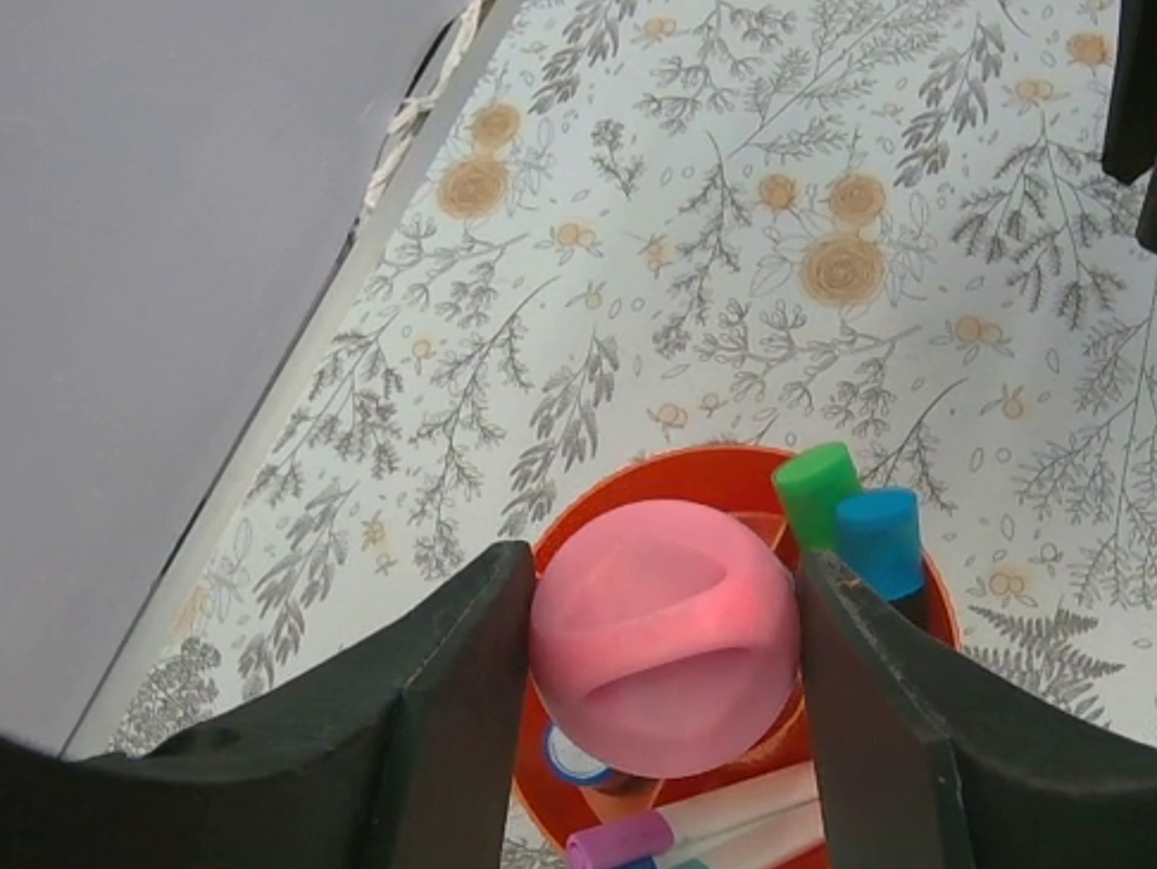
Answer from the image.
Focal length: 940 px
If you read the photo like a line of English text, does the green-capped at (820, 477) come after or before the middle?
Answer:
after
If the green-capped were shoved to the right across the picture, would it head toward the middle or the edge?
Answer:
the edge
